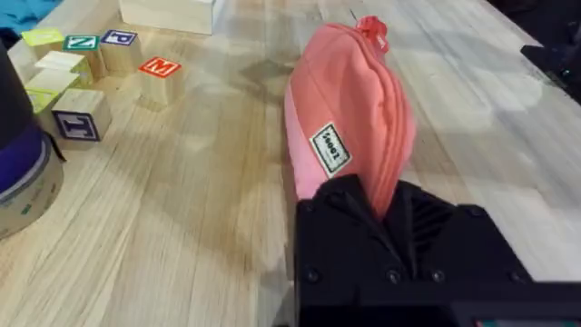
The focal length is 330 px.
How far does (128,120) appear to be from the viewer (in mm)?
296

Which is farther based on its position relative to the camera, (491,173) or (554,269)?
(491,173)

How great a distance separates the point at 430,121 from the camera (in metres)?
0.368

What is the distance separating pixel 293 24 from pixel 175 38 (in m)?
0.182

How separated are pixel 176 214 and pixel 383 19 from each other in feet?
1.672

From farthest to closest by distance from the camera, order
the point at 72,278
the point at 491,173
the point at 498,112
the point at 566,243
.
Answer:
the point at 498,112 → the point at 491,173 → the point at 566,243 → the point at 72,278

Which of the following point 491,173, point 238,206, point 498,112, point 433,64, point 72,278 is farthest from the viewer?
point 433,64

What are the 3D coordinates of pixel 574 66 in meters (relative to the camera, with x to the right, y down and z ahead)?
(0.401, -0.140, 0.463)

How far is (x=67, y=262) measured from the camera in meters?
0.199

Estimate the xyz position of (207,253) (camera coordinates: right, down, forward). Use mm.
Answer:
(-53, 57, 217)

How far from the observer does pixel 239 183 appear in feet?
0.862

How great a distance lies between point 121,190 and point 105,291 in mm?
77

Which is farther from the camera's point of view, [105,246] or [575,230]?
[575,230]

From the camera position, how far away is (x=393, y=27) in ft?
1.817

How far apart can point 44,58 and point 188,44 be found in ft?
0.525

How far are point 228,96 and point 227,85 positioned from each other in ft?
0.070

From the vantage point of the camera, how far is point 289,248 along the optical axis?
228 mm

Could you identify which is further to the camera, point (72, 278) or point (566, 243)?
point (566, 243)

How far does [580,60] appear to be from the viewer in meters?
0.455

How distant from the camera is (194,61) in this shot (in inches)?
15.09

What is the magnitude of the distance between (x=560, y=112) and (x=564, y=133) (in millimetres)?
54

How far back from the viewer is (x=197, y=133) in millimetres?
298

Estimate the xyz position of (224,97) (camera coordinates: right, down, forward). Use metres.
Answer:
(-0.065, -0.071, 0.341)
